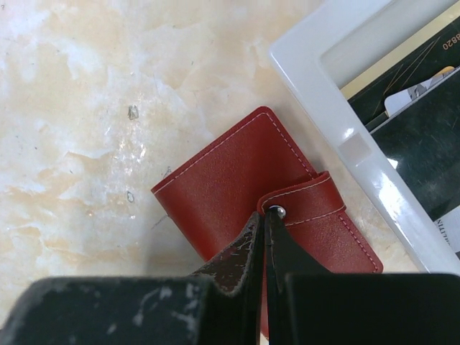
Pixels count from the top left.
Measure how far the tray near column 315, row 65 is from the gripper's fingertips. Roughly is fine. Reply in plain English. approx 0.08 m
